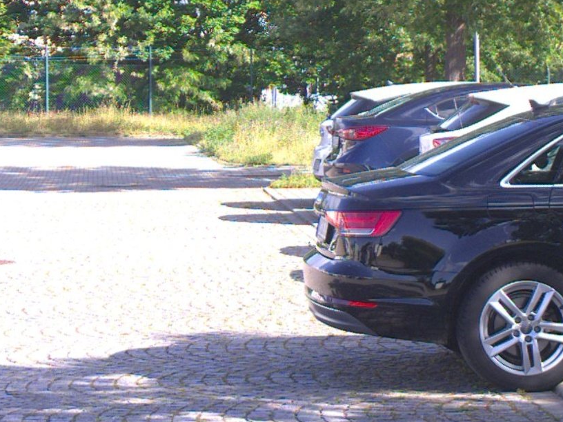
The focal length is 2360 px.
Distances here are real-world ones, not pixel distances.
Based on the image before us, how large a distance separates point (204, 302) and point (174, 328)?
5.53ft

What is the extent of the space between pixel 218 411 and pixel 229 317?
4.65 m

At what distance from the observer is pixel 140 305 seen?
17.4 m

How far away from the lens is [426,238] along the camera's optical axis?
39.0 feet

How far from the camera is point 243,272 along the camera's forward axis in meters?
20.2

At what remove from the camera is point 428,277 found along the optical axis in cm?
1181

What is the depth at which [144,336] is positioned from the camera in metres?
15.5

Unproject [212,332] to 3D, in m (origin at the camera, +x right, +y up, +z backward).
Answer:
(-0.46, -0.79, -15.53)

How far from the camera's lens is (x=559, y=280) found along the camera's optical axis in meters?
11.8

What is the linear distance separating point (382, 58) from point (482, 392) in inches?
2165

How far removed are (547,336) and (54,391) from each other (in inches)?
108

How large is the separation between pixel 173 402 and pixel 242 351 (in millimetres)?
2198

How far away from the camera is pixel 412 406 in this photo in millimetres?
11940

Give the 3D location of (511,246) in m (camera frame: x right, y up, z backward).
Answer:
(1.14, -0.18, -11.87)

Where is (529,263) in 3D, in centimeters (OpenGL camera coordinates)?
(122, -26, -1179)

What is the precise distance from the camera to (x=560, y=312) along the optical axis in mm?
11780

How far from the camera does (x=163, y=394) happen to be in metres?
12.6

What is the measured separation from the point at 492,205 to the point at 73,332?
4.77 m
